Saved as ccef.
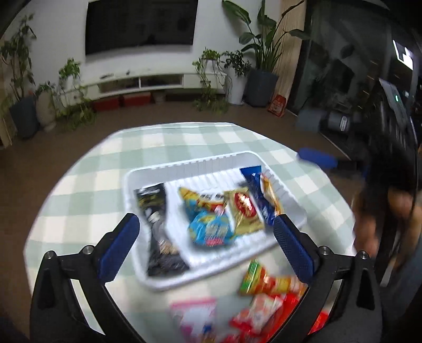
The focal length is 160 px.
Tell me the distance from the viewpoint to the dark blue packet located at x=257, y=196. 10.8 inches
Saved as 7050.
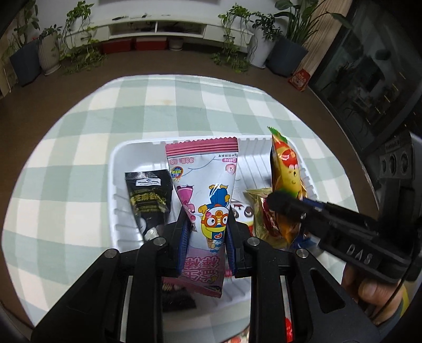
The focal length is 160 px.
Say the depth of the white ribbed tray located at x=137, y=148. 7.1 inches
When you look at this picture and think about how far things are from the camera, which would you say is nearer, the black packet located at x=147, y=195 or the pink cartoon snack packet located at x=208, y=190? The pink cartoon snack packet
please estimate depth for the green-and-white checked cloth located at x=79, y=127 7.9 inches
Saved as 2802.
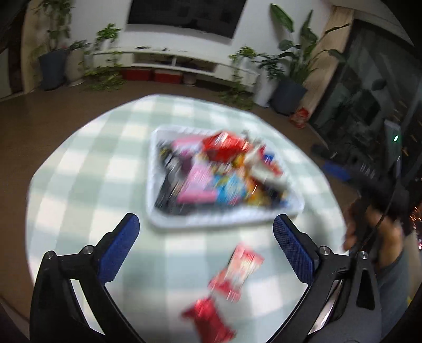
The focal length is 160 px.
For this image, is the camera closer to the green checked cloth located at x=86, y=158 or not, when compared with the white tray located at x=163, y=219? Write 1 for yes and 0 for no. 0
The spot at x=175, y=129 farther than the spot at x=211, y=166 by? 3.1 inches
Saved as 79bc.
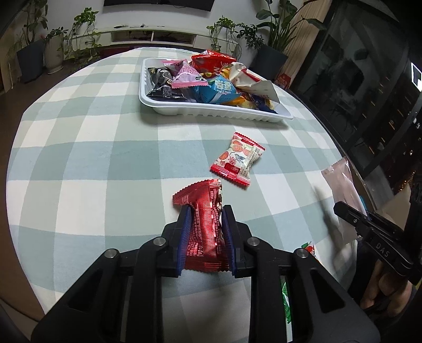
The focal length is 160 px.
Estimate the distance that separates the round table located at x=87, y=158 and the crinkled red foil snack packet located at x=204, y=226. 5.5 inches
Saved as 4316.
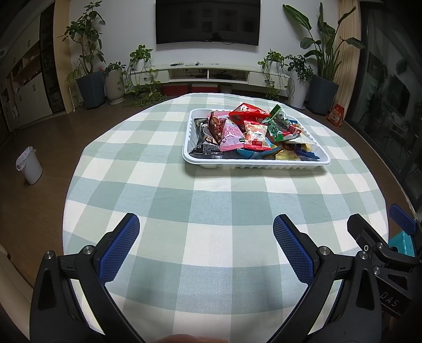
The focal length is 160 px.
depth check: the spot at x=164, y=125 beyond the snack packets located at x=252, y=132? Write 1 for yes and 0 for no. 1
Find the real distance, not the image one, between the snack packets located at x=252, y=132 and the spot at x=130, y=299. 11.3 inches
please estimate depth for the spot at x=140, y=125 14.8 inches
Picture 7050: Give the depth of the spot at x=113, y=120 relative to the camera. 8.7 inches
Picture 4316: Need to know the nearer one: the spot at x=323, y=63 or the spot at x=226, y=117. The spot at x=226, y=117
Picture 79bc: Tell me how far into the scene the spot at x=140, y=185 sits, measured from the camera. 5.7 inches
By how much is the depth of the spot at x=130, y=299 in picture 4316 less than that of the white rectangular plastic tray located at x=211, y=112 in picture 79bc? 4.4 inches
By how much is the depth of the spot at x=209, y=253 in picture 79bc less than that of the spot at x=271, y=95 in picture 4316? 65.6 inches
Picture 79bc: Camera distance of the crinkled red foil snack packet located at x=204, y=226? 4.2 inches
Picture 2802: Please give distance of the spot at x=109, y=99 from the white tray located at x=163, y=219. 62.6 inches
